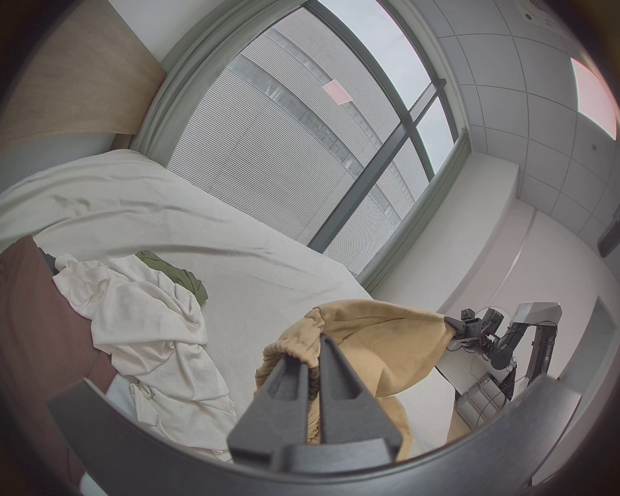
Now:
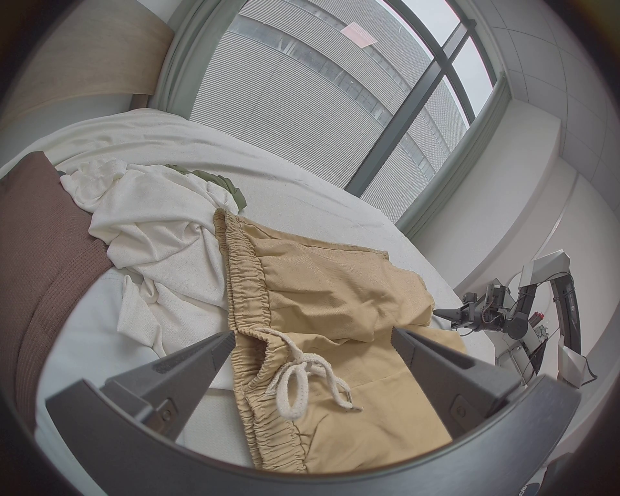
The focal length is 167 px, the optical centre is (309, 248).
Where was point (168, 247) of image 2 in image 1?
[153, 361]
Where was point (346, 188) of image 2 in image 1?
[311, 242]
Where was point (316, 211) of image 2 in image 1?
[272, 287]
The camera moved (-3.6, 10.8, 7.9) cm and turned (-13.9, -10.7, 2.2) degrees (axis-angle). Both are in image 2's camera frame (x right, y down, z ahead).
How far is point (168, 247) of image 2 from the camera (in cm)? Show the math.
Match in image 1: (153, 361)
Lens distortion: too large to triangulate
Depth by eye ≈ 11.8 cm
